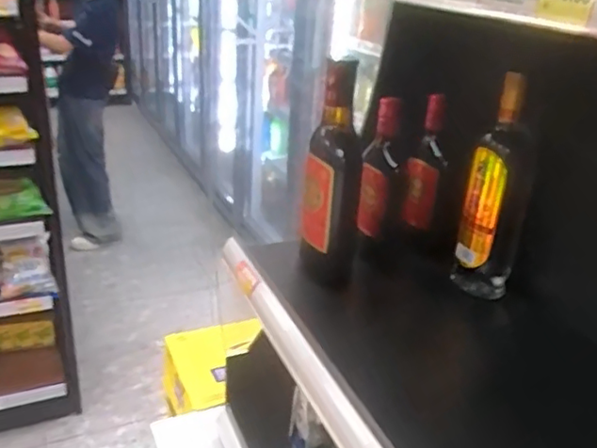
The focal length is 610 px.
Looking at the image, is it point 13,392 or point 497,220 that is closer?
point 497,220

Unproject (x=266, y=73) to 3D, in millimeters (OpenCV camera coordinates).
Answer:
(-145, -688, 2793)

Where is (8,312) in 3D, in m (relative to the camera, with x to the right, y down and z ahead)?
(-0.810, 0.246, 1.705)

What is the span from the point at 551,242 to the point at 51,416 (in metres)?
1.63

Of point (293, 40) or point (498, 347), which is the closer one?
point (498, 347)

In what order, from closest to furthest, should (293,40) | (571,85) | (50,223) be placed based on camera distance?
(571,85), (50,223), (293,40)

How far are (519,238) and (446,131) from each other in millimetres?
168

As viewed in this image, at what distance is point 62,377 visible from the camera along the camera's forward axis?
1826mm

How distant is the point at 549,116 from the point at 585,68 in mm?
57

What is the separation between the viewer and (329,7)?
211.4 cm

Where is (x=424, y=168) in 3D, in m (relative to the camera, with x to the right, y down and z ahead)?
(0.161, -0.071, 0.780)

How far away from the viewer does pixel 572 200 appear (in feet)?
2.17

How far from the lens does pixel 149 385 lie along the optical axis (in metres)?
1.99

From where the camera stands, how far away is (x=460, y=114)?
2.495ft

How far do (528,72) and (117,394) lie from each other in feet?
5.52

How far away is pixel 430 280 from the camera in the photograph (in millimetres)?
738

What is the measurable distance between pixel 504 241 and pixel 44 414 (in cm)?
159.3

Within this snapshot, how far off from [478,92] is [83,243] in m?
2.33

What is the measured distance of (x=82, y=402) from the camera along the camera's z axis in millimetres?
1872

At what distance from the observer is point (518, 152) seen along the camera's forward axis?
660 mm

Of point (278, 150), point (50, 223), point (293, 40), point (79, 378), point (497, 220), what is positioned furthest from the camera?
point (278, 150)

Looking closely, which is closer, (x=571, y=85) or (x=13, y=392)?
(x=571, y=85)

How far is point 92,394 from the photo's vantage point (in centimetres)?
189.6
